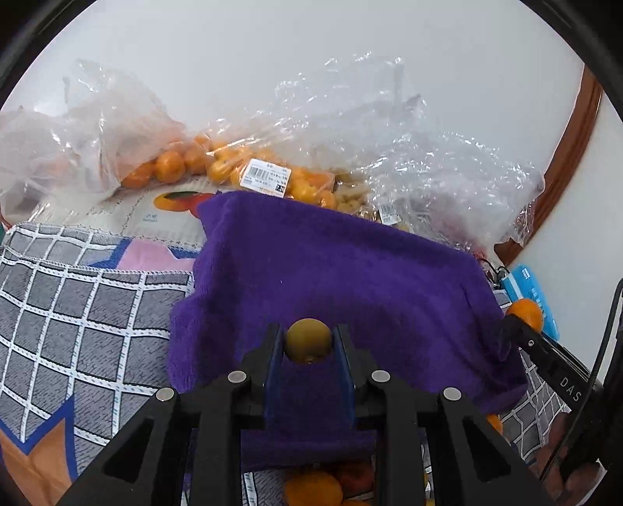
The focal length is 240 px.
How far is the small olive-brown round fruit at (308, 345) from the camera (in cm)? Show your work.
Actual size ≈ 2.2 cm
Edges: (308, 318), (308, 363)
Apparent size = 363 - 318 = 45 px
Depth = focal length × actual size / apparent size = 240 × 2.2 / 45 = 11.7 cm
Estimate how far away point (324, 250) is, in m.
0.232
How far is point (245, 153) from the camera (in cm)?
25.5
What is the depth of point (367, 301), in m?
0.210
